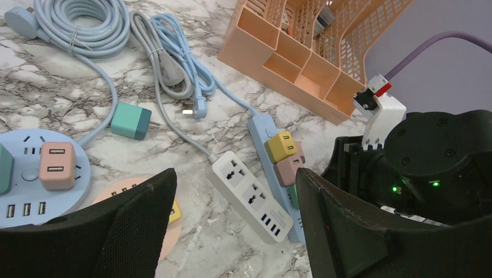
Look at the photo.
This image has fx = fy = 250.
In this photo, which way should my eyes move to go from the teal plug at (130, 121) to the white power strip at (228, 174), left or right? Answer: right
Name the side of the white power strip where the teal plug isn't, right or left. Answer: right
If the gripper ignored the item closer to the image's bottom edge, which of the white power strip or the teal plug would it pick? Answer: the teal plug
